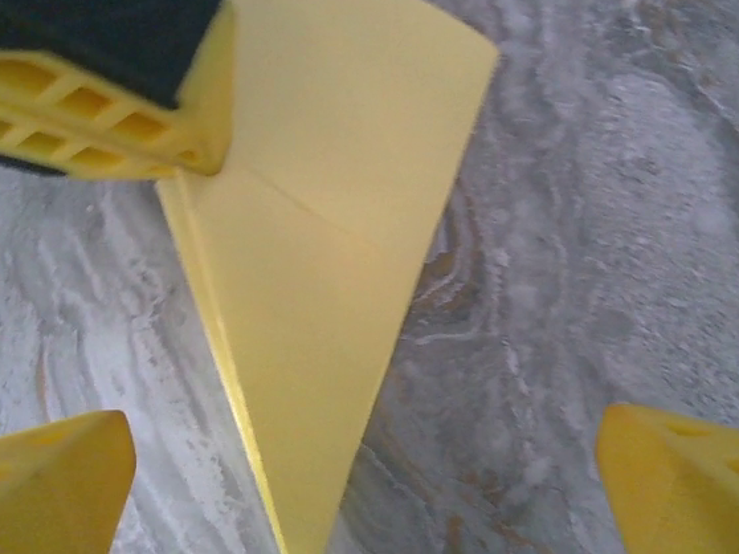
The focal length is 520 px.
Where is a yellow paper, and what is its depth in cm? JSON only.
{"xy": [303, 243], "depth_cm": 15.6}
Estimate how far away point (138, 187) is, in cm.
18.3
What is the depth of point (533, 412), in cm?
15.4
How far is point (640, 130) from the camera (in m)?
0.191
